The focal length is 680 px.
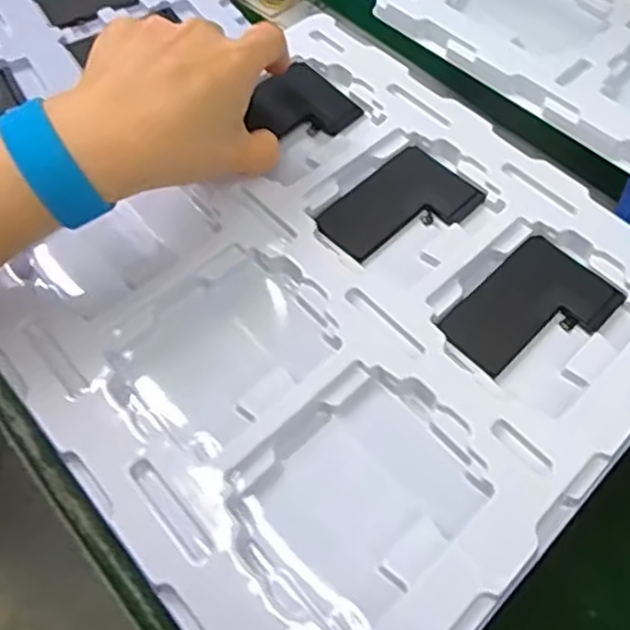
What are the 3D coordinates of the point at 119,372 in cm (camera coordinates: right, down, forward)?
(-8.8, 2.4, 33.0)

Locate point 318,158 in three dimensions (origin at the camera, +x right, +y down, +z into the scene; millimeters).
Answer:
(2, -91, 387)

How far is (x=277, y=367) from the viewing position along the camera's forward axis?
323 millimetres

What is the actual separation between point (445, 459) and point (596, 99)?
217 mm

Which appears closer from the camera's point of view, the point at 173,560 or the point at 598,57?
the point at 173,560

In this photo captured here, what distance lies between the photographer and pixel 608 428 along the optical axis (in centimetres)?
29.1

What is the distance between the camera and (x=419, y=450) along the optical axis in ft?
1.001

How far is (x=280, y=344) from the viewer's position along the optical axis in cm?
32.9

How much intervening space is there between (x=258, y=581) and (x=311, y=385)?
0.081 m

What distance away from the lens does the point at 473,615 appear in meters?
0.264

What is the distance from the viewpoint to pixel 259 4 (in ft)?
1.785

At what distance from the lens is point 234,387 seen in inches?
12.66

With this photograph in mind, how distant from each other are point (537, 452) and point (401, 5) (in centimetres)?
28.8

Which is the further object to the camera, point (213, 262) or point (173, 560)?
point (213, 262)

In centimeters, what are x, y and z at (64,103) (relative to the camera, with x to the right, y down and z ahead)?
(-10.6, -9.1, 29.6)

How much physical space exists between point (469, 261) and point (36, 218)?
0.656ft

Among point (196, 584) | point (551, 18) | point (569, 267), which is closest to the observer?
point (196, 584)

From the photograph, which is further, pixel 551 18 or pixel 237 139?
pixel 551 18

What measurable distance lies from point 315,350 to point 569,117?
191 millimetres

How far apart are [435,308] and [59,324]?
179 millimetres

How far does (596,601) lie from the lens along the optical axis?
305mm

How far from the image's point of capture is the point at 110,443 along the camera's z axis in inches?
12.26

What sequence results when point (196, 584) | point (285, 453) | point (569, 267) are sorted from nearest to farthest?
point (196, 584)
point (285, 453)
point (569, 267)
